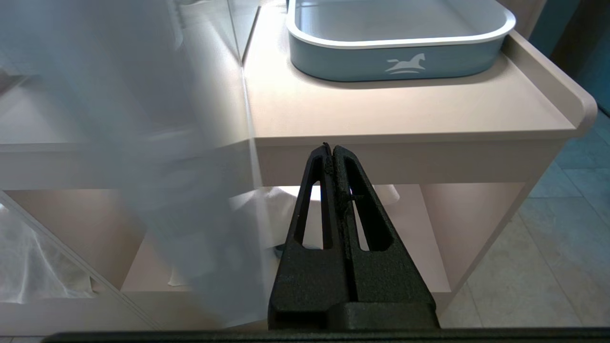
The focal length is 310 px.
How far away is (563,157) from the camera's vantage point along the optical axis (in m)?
1.494

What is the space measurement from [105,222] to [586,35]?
258.5 centimetres

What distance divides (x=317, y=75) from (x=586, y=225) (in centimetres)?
144.1

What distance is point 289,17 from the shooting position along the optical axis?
1.632 ft

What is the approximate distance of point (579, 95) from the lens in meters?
0.372

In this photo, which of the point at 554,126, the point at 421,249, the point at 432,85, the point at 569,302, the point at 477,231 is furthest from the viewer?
the point at 569,302

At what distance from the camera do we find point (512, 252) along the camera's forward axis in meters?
1.212

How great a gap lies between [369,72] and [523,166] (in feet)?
0.827

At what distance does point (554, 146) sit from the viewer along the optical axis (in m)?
0.405

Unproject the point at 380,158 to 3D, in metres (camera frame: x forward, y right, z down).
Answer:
(0.405, 0.097, -0.018)

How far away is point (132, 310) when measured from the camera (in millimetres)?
863

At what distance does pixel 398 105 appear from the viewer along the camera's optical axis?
417 millimetres

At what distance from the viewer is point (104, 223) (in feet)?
2.382

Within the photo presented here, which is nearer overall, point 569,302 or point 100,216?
point 100,216

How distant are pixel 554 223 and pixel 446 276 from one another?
866 mm

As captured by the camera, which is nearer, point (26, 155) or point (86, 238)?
point (26, 155)

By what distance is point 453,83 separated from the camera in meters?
0.448

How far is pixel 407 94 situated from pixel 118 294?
0.832 metres

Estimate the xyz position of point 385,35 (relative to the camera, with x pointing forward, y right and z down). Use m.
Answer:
(0.569, 0.147, -0.251)

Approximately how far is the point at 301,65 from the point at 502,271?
1.152m

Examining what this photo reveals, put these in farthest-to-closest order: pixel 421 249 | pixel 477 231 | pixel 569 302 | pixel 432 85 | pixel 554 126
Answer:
pixel 569 302 > pixel 421 249 > pixel 477 231 > pixel 432 85 > pixel 554 126

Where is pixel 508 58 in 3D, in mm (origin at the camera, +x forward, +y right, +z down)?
(486, 320, -179)

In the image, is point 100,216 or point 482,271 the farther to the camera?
point 482,271
